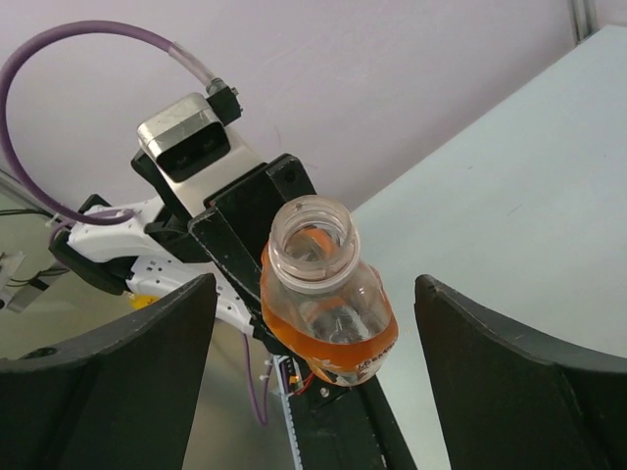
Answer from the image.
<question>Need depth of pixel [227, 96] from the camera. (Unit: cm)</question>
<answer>The camera is 22.1 cm from pixel [227, 96].</answer>
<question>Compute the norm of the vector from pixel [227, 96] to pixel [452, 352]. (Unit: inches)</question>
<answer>Roughly 7.3 in in a straight line.</answer>
